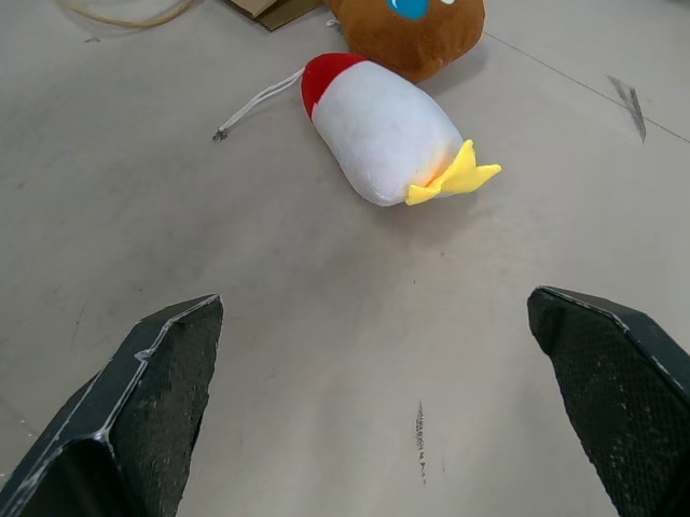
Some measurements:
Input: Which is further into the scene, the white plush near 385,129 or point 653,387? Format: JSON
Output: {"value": "white plush near 385,129"}
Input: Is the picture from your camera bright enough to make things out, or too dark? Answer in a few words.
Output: Bright enough to make out
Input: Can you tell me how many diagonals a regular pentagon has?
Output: A regular pentagon has five diagonals.
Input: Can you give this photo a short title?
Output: Plush Toys Before an Open Gripper
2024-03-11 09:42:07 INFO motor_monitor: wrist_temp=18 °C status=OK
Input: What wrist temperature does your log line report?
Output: The log line reports a wrist temperature of 18 °C.
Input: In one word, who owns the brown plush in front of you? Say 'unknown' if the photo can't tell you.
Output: Unknown
